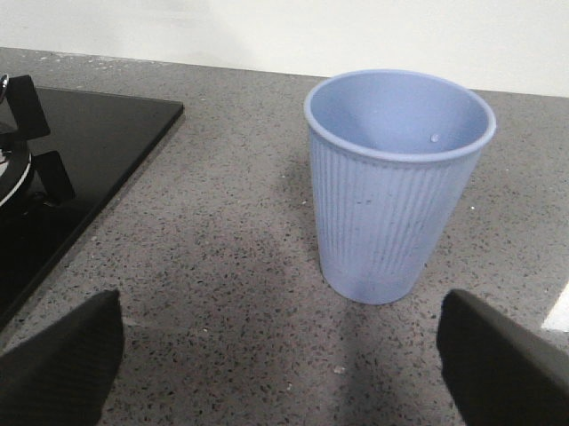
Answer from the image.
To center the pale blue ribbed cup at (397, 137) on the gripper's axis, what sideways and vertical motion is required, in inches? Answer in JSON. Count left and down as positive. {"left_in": -2, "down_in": -1}
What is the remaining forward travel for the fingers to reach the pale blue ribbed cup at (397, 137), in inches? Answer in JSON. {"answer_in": 5}
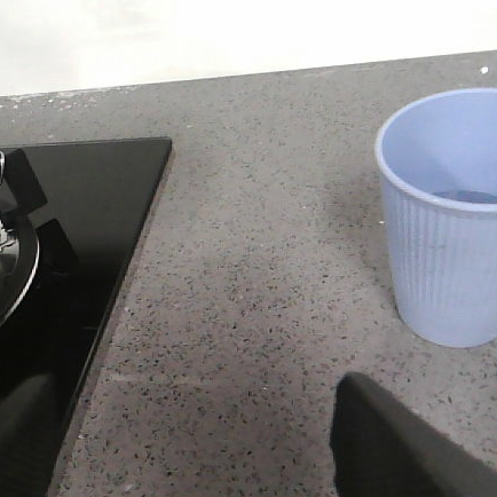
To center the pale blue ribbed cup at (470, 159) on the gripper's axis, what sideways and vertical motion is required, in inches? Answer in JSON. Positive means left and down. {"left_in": -5, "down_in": -1}
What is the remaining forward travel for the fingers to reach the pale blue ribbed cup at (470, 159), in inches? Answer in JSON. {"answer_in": 7}
